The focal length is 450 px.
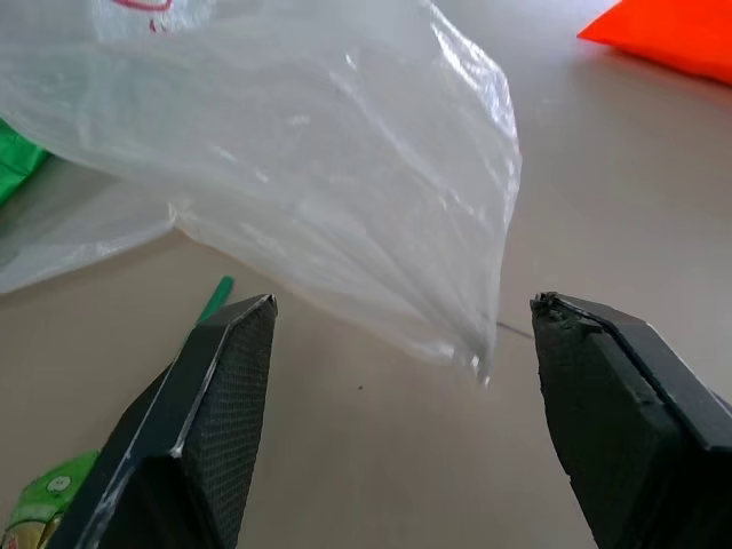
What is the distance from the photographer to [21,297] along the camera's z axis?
14.4 cm

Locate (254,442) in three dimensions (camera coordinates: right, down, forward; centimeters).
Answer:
(-1.9, 3.0, 7.9)

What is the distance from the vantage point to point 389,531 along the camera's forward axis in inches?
3.34

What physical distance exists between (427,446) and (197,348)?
0.052 meters

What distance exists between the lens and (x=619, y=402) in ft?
0.209

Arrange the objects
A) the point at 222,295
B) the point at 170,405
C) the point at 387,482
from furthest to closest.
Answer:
the point at 222,295 > the point at 387,482 > the point at 170,405

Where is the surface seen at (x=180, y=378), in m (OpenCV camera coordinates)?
(-0.026, 0.015, 0.065)

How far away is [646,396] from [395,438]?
5.1 centimetres

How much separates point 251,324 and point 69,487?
6.1cm

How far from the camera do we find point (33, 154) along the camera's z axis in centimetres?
17.9

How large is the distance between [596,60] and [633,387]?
0.240m

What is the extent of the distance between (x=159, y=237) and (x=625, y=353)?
0.476 ft

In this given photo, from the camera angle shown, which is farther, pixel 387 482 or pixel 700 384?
pixel 387 482

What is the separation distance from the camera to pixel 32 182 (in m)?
0.180

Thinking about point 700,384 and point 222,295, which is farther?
point 222,295

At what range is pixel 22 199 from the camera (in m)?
0.176

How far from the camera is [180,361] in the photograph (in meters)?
0.068

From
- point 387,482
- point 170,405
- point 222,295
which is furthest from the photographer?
point 222,295

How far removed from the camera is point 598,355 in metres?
0.070

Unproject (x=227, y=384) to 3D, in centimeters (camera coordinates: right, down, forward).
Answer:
(-2.0, 1.7, 6.9)

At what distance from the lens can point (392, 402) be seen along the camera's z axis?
0.102 m

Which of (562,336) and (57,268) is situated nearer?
(562,336)
